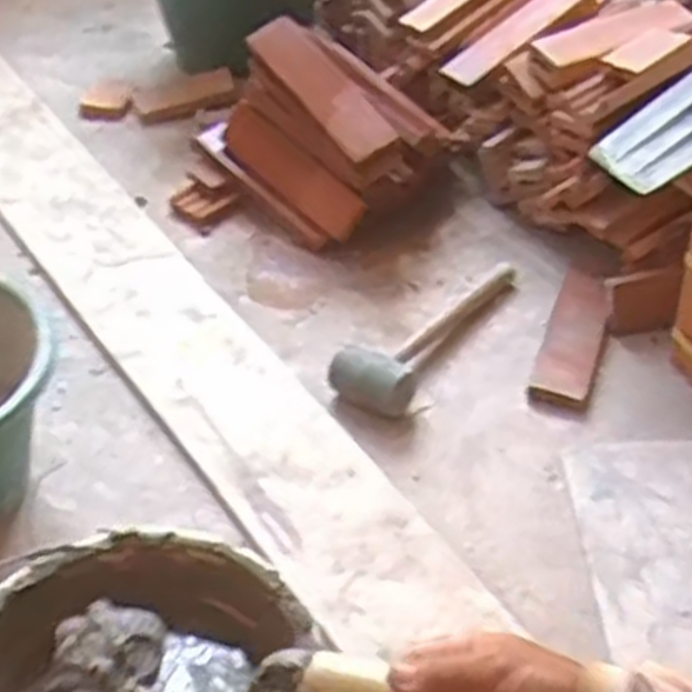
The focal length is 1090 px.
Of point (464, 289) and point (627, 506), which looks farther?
point (464, 289)

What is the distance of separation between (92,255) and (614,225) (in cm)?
64.1

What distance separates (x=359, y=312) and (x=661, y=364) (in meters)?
0.356

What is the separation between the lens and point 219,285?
1335 millimetres

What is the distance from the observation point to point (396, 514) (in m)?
1.070

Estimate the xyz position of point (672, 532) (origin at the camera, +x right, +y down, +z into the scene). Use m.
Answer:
(0.320, 0.183, 1.044)

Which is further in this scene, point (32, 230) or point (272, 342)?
point (32, 230)

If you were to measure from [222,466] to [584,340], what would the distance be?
1.426 ft

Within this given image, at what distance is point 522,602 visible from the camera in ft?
3.322

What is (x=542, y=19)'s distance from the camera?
4.856 ft

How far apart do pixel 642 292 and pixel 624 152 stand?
0.586 feet

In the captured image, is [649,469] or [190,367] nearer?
[649,469]

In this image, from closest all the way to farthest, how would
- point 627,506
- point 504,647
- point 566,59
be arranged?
1. point 504,647
2. point 627,506
3. point 566,59

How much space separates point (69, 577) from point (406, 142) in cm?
73.0

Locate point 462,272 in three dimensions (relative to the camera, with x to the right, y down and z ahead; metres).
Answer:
(0.147, -0.092, 1.357)

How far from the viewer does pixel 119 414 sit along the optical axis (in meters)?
1.184

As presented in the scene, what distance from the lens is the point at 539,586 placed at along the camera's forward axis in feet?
3.338

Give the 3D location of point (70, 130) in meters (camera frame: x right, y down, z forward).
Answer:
(-0.396, -0.311, 1.600)

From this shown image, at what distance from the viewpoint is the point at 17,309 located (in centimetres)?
111.1

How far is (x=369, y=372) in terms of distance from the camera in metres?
1.177

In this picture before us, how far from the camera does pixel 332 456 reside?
44.33 inches

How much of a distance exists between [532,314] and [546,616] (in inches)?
16.27

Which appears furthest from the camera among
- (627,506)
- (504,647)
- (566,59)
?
(566,59)
